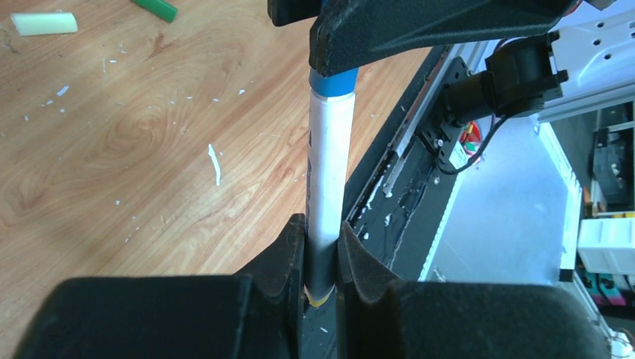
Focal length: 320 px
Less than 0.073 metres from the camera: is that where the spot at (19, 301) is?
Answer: No.
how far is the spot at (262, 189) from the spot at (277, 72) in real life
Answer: 0.116 metres.
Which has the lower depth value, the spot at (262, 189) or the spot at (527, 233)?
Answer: The spot at (262, 189).
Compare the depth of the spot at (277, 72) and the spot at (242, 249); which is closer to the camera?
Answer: The spot at (242, 249).
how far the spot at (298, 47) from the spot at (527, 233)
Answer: 0.543 metres.
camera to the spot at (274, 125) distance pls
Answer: 0.299 metres.
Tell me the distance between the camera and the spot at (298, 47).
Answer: 0.330 metres.
